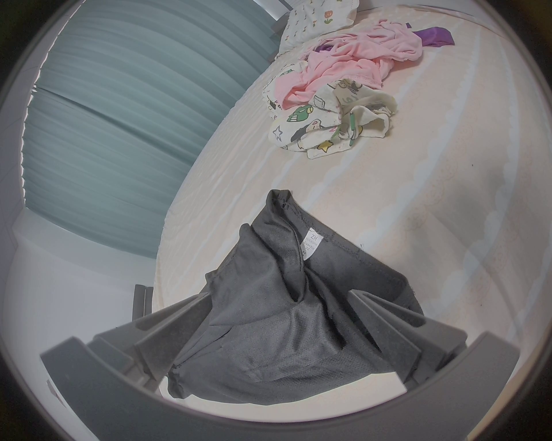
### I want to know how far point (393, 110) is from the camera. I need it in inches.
Its depth is about 4.7in.

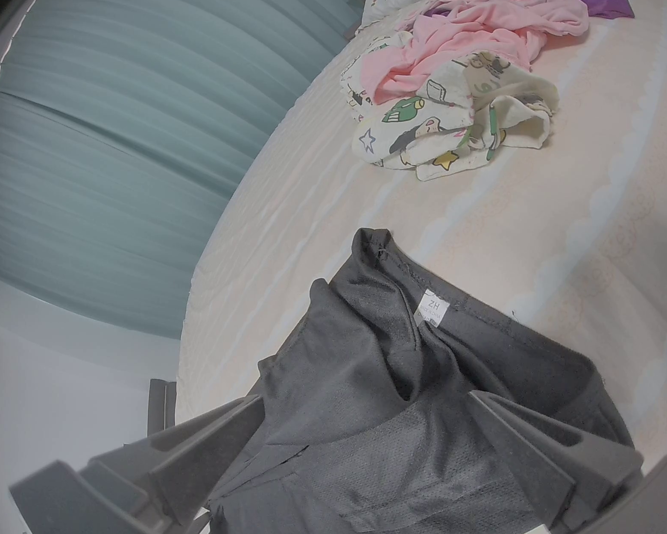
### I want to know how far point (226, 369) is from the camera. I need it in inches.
Its depth is about 14.2in.

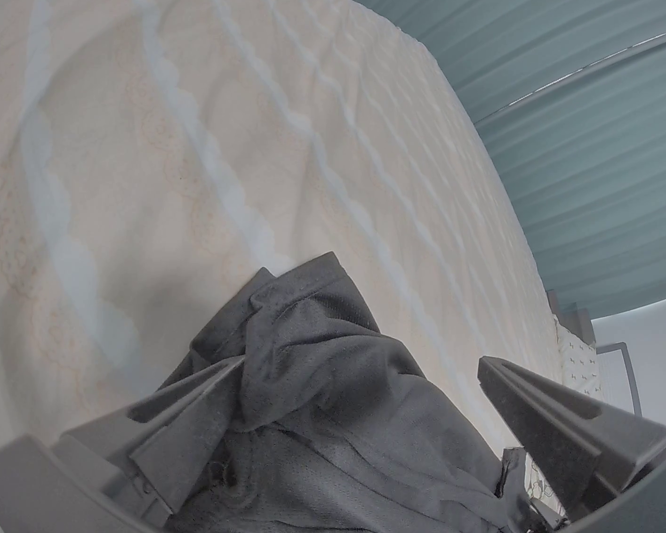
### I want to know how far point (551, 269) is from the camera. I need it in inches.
Its depth is about 49.8in.

